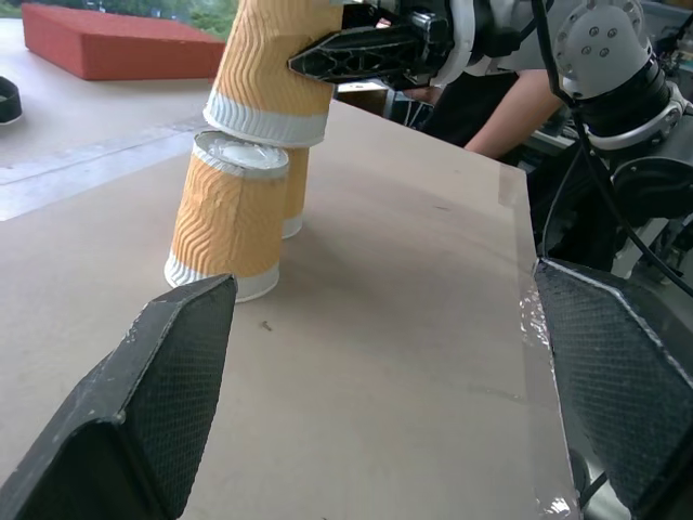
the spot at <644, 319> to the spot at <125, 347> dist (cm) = 8.1
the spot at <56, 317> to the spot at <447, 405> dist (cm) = 20.2
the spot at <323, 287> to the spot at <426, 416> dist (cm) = 10.9
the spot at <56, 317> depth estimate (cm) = 20.5
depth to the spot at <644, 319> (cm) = 6.7
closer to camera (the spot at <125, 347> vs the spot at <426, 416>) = spot at <125, 347>
